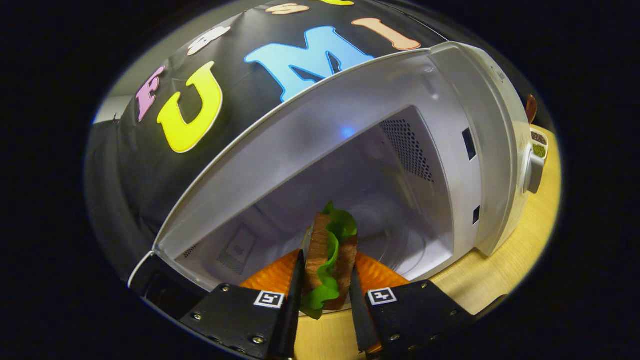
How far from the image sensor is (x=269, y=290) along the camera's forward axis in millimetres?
68

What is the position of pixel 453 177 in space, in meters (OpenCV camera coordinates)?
(0.090, -0.005, 0.083)

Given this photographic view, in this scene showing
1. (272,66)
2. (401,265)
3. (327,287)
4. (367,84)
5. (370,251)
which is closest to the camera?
(367,84)

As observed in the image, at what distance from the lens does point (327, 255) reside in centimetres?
10.6

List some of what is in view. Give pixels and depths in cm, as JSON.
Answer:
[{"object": "white microwave oven", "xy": [450, 125], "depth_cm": 6.6}]

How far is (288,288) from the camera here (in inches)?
2.86

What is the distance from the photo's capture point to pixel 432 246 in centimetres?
14.9

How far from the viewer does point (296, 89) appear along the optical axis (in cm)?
35.1

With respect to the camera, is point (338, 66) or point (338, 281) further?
point (338, 66)

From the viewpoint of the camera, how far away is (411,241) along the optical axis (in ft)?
0.58

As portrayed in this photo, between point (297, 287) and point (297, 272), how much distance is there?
1.7cm

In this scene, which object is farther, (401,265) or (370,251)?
(370,251)

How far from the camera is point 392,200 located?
251 mm

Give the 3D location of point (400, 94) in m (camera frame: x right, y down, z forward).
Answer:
(0.039, -0.050, 0.061)

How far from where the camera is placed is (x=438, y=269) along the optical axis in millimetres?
128

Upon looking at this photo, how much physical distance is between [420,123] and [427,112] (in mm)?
12

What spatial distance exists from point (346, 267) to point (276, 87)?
45.9 centimetres

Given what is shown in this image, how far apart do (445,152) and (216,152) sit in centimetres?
48.7
